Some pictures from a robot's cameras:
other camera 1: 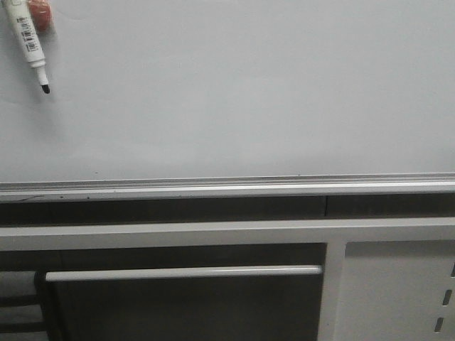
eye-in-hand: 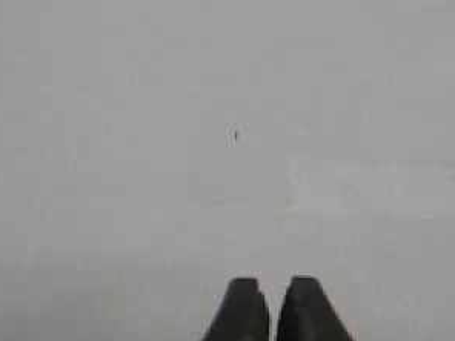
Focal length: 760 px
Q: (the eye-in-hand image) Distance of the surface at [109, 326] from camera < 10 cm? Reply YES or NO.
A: NO
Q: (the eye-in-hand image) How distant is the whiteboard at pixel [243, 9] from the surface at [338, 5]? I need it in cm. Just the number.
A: 3
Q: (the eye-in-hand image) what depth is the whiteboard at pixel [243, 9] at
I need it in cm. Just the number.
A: 21
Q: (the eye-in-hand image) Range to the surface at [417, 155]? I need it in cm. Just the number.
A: 23
